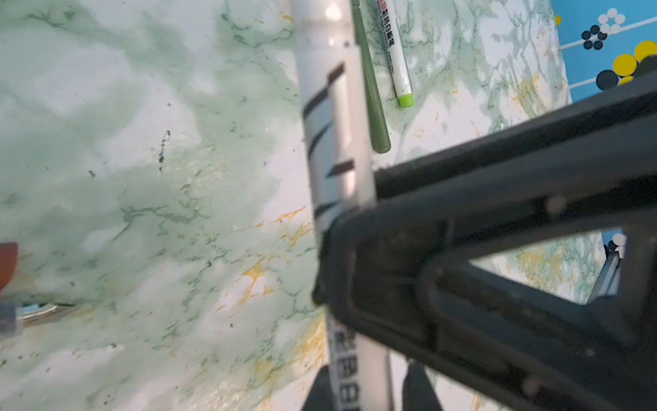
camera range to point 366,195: 6.7 centimeters
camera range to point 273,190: 20.6 centimeters
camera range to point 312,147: 6.5 centimeters
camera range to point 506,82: 39.7 centimeters
